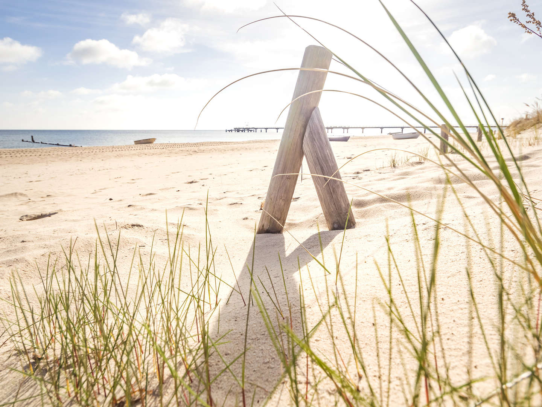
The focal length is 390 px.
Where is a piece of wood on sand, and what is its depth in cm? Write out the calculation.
Position in the image: (294, 139)
Edge pixels: (268, 232), (320, 46)
Size in pixels = √((320 - 268)² + (232 - 46)²) = 193 px
True size ≈ 90.0 cm
Depth = focal length × true size / size in pixels = 390 × 90.0 / 193 = 181.9 cm
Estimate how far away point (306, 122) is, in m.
1.784
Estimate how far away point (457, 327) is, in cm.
90.3
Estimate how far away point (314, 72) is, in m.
1.715
